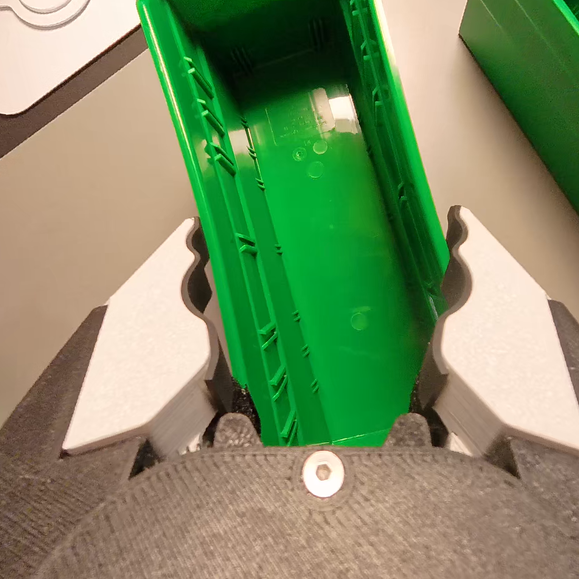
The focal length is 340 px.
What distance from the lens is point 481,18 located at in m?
0.208

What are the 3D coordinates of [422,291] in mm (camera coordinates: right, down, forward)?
(74, 0, 183)

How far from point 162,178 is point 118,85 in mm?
98

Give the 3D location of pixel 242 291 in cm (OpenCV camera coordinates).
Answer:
(-2.0, -0.1, 15.5)

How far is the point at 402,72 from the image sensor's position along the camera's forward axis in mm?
258

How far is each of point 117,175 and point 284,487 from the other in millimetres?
328

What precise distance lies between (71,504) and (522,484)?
0.220ft

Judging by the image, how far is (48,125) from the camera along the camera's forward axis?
321 mm

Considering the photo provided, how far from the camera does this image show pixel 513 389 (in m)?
0.065

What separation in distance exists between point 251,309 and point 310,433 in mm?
85

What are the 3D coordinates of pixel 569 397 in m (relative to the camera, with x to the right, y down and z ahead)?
(0.053, 0.020, 0.063)

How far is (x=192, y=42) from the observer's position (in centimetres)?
18.4

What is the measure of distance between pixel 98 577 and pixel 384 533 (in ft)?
0.116

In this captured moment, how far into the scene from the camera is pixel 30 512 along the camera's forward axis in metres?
0.059

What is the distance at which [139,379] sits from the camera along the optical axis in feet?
0.244

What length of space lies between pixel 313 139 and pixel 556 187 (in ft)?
0.648

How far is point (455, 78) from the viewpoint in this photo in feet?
0.820

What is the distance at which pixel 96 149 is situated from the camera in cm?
31.4
